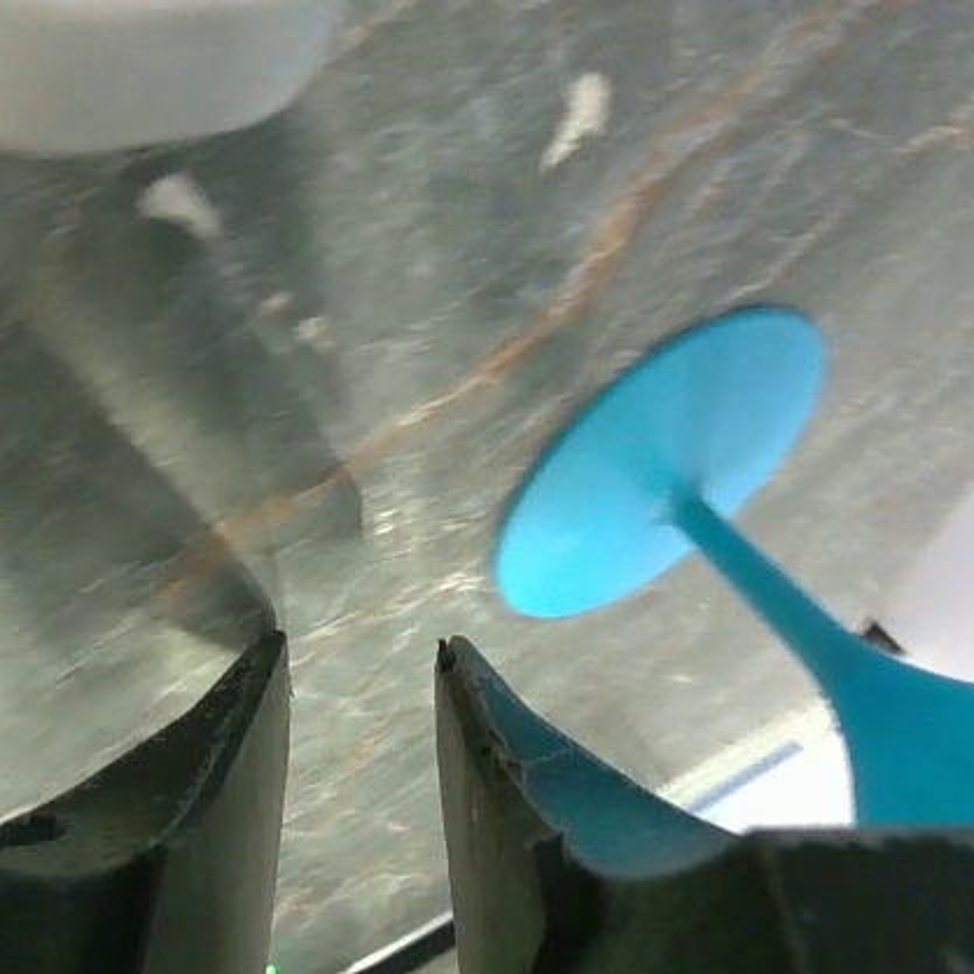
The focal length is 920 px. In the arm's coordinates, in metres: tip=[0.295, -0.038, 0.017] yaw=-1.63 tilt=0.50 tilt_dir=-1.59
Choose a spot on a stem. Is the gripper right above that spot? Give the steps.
Stem: pixel (818, 641)
Spot straight below the gripper: (333, 622)
Offset right in the image ≈ 0.067 m
Offset up in the image ≈ 0.003 m
Image right, in the arm's axes = (cos(yaw), sin(yaw)) = (cos(-1.63), sin(-1.63)) = (-0.059, -0.998)
Image up, in the arm's axes = (-sin(yaw), cos(yaw)) = (0.998, -0.059)
Move = offset right · image right + offset up · image up = 0.067 · (-0.059, -0.998) + 0.003 · (0.998, -0.059) = (-0.001, -0.067) m
Target = tip + move = (0.295, -0.038) + (-0.001, -0.067) = (0.294, -0.105) m
Distance to move = √((-0.001)² + (-0.067)²) = 0.067 m
Lined up (within 0.02 m)? 0.067 ≥ 0.02, so no
